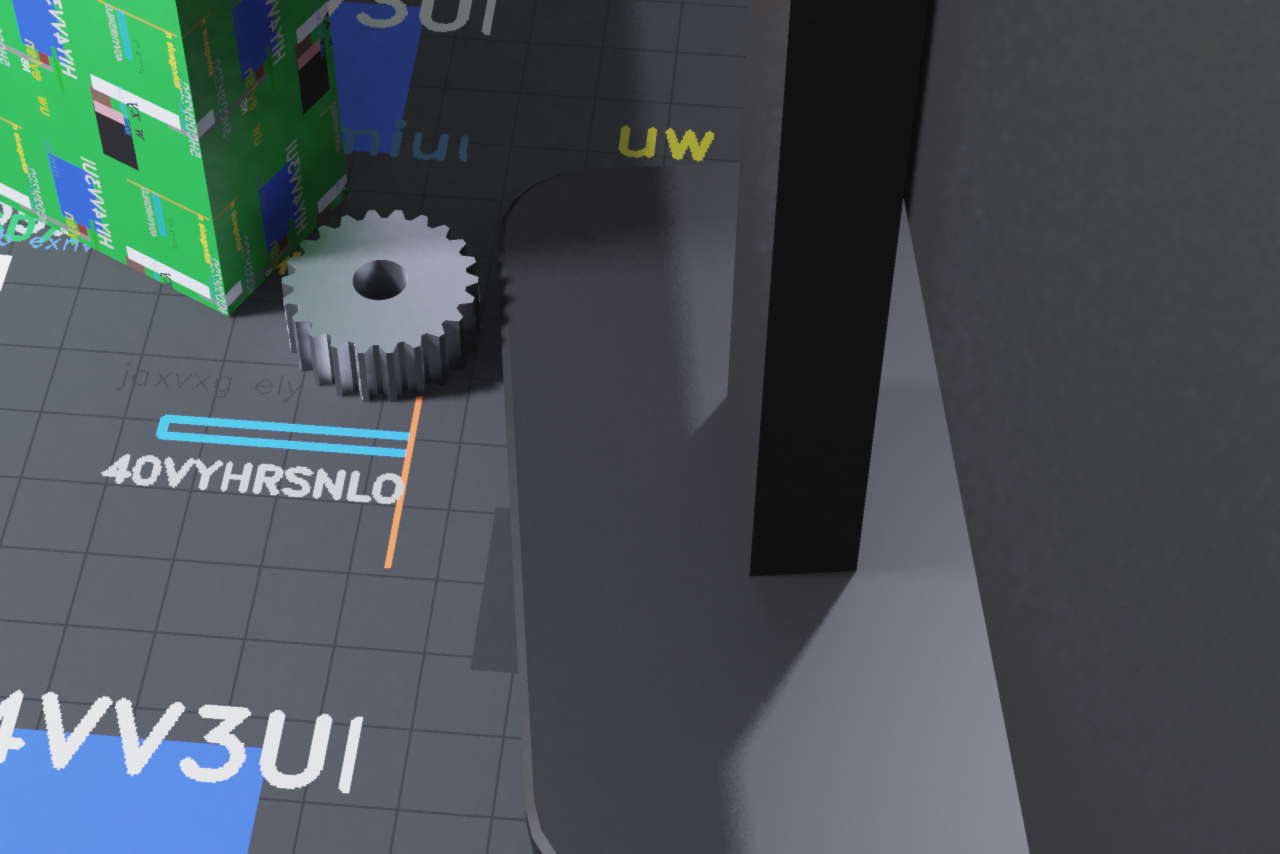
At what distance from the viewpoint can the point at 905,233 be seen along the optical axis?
0.666m

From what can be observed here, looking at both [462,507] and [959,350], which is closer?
[959,350]

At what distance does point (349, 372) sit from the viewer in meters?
0.637

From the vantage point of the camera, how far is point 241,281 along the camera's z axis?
0.656 metres

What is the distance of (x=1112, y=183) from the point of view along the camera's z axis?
0.339 meters

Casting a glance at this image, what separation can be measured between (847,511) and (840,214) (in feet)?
0.316

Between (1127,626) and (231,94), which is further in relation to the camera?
(231,94)

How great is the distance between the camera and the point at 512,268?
65.7 centimetres

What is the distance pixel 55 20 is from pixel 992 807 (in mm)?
284

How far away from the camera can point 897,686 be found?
0.576 metres

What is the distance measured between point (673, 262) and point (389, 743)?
154 millimetres

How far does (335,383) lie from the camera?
639 mm

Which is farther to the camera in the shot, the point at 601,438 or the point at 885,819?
the point at 601,438

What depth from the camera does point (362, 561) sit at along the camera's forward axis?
61.0 centimetres

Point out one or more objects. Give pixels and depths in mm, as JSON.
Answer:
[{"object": "gear", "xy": [382, 305], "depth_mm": 637}]

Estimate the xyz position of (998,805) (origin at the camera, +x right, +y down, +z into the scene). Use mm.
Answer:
(78, 82, 557)

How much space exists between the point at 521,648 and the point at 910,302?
143 millimetres

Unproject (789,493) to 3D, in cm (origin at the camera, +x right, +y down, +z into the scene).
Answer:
(3.3, 1.5, 57.2)
